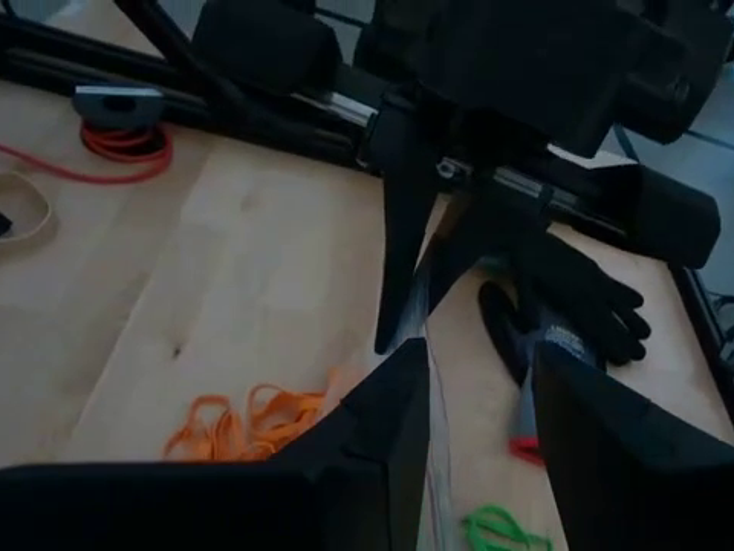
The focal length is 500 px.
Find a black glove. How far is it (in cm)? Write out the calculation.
Position in the image: (558, 276)
Endpoints: (510, 259), (648, 335)
Size in pixels = sqrt((648 - 510)**2 + (335 - 259)**2) = 158 px
True size ~ 15.1 cm
Depth = focal length * true size / size in pixels = 500 * 15.1 / 158 = 47.8 cm
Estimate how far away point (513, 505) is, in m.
0.342
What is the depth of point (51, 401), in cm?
29.2
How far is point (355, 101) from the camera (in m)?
0.179
